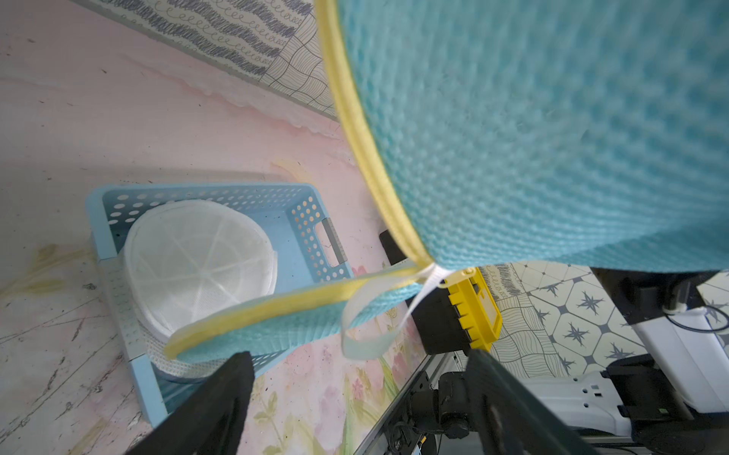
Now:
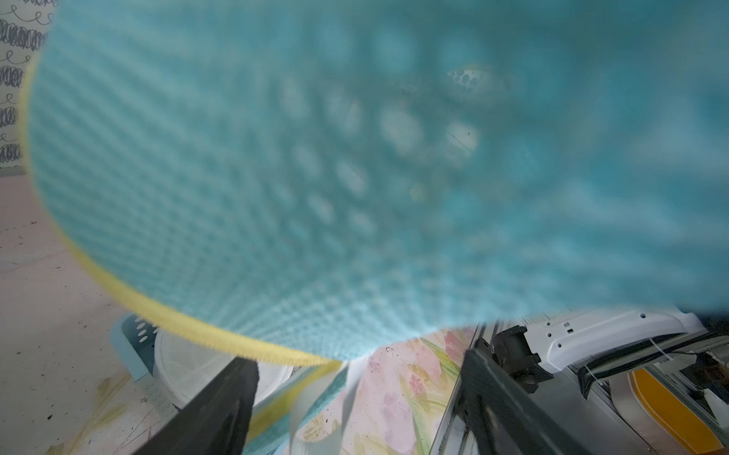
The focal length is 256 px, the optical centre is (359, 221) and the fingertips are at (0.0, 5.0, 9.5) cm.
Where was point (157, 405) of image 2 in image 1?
[114, 295]
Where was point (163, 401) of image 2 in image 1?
[122, 294]
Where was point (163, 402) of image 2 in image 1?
[122, 296]
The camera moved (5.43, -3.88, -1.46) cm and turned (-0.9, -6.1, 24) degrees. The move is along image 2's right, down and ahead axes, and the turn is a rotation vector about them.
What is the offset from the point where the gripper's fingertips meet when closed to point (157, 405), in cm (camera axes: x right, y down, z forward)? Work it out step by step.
In image 1: (114, 295)
Lens distortion: small
With the camera's turn undone = (114, 295) rotated by (0.9, 6.1, -24) degrees = (207, 365)
Shift in x = 207 − 157 = 50 px
Pixels from centre = 207 − 359 = -152 px
Depth = (focal length × move right − pixels from centre × move ahead) / shift = (256 × 5.43 − (-152) × (-1.46)) / 50 = (1390.08 − 221.92) / 50 = 1168.16 / 50 = 23.4 cm
Right of the camera ≈ -18.5 cm
Down from the camera ≈ 15.8 cm
From the fingertips = (right, down, depth) − fingertips = (-18.5, 15.8, 23.4) − (0.0, 5.0, 9.5) = (-18.5, 10.8, 13.9) cm
Between the fingers? no
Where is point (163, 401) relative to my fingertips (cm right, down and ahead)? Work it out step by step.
In image 1: (122, 294)
Lens distortion: small
With the camera's turn undone = (122, 294) rotated by (0.9, 6.1, -24) degrees = (212, 361)
Shift in x = 212 − 163 = 49 px
Pixels from centre = 212 − 359 = -147 px
Depth = (focal length × move right − pixels from centre × move ahead) / shift = (256 × 5.43 − (-147) × (-1.46)) / 49 = (1390.08 − 214.62) / 49 = 1175.46 / 49 = 24.0 cm
Right of the camera ≈ -18.4 cm
Down from the camera ≈ 15.8 cm
From the fingertips = (right, down, depth) − fingertips = (-18.4, 15.8, 24.0) − (0.0, 5.0, 9.5) = (-18.4, 10.8, 14.5) cm
Between the fingers? no
